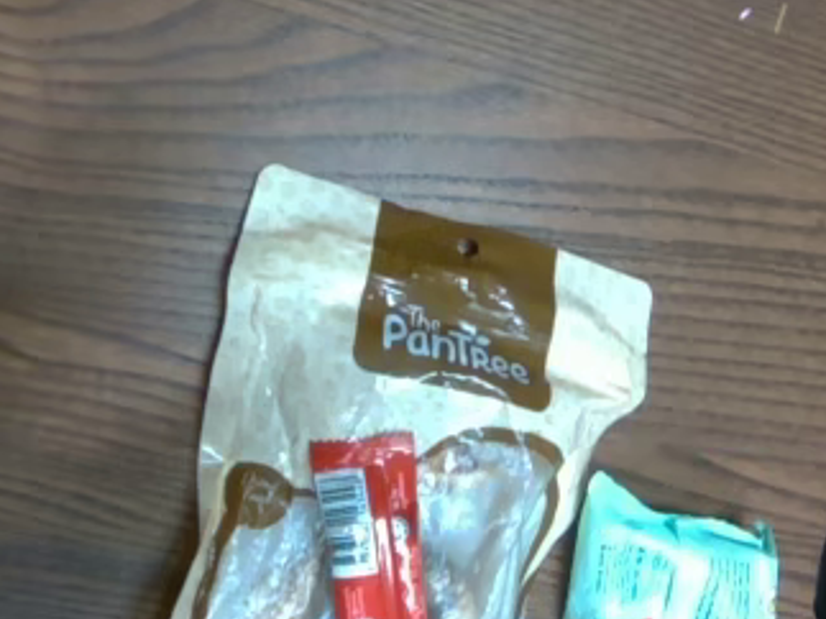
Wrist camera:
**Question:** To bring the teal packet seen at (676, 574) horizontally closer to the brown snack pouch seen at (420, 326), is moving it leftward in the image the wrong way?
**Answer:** no

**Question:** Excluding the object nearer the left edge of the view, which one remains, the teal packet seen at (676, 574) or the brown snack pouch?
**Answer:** the teal packet

